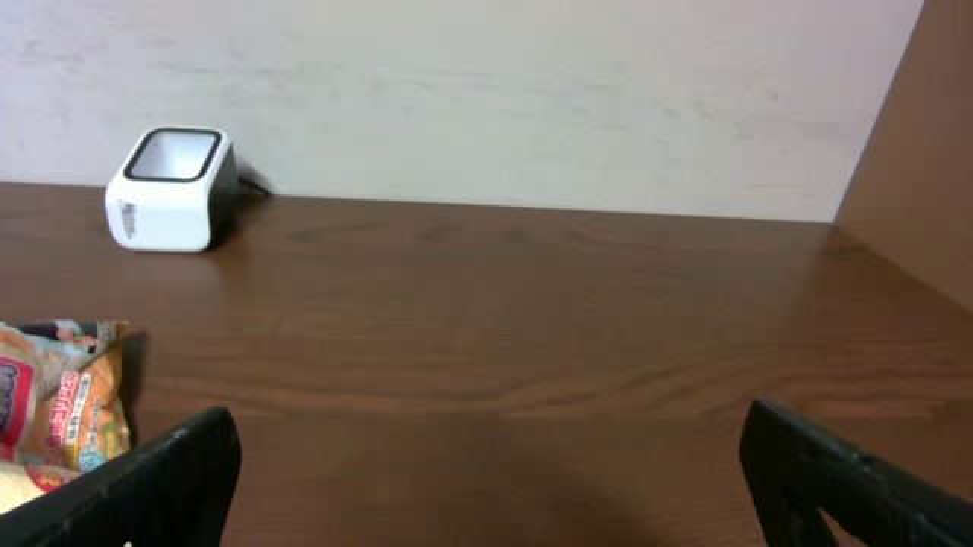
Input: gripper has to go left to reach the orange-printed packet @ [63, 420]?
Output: Yep
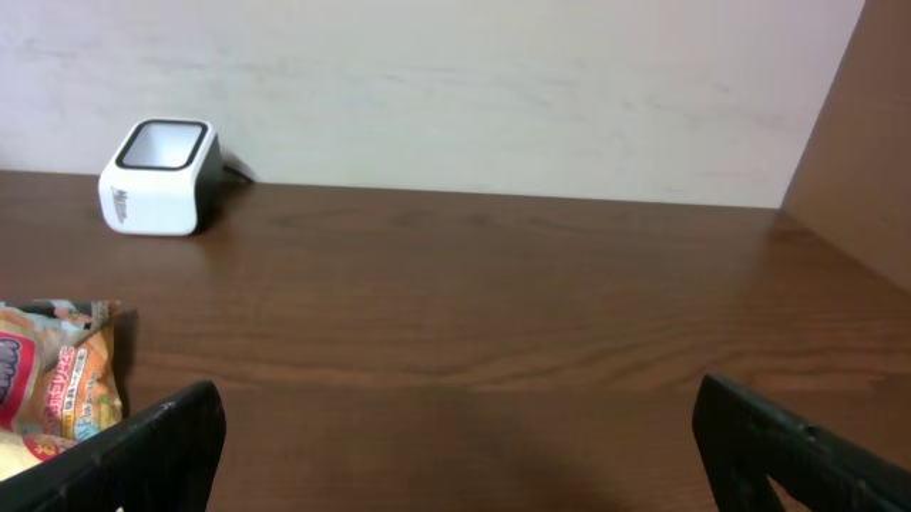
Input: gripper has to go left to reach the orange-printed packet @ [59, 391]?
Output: Yep
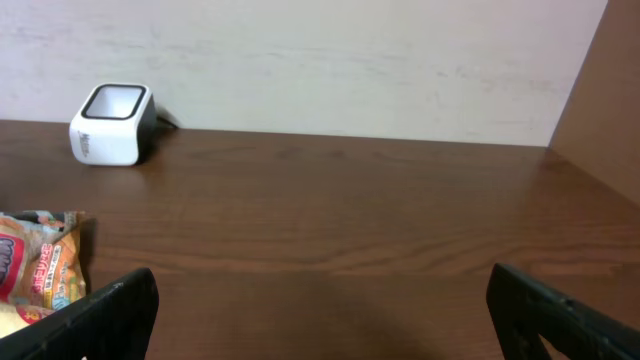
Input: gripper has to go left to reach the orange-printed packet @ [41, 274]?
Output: Yep
